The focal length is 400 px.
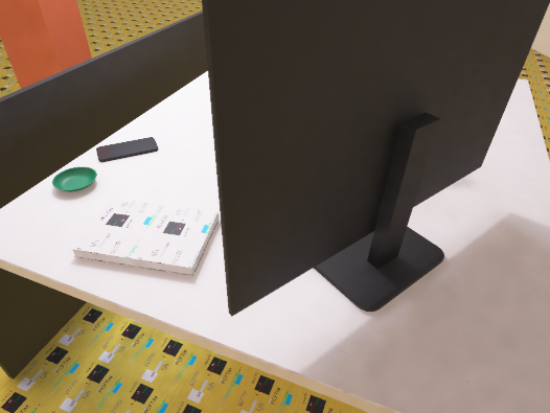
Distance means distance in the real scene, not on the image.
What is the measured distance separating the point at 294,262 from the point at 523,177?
702 millimetres

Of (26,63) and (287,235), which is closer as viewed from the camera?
(287,235)

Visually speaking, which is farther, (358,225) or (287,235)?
(358,225)

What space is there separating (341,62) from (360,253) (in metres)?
0.400

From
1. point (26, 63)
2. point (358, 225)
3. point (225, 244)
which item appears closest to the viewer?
point (225, 244)

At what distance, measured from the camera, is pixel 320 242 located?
22.39 inches

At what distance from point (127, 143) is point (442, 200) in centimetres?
77.2

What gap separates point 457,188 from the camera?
0.901 meters

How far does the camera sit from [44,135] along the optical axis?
105.1cm

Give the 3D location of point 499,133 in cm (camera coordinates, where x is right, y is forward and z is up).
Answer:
(63.0, 111.5, 20.5)

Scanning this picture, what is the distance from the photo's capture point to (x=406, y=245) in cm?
73.9

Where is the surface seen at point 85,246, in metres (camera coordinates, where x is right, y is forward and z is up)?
(-0.338, 0.703, -0.071)

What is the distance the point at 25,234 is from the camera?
0.753 metres

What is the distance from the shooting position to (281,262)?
53.2 cm

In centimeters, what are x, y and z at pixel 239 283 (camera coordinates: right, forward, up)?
(-4.4, 49.6, -9.8)

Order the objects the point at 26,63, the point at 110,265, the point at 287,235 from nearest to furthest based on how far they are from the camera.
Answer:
the point at 287,235
the point at 110,265
the point at 26,63

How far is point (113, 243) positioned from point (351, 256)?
16.94 inches

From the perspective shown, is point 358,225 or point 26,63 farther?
point 26,63

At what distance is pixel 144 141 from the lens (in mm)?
1020

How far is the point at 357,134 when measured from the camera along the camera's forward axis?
19.24 inches

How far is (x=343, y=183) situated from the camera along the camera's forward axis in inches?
20.75

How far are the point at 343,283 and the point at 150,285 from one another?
12.79 inches

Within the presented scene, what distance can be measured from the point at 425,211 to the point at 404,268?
19.3 centimetres
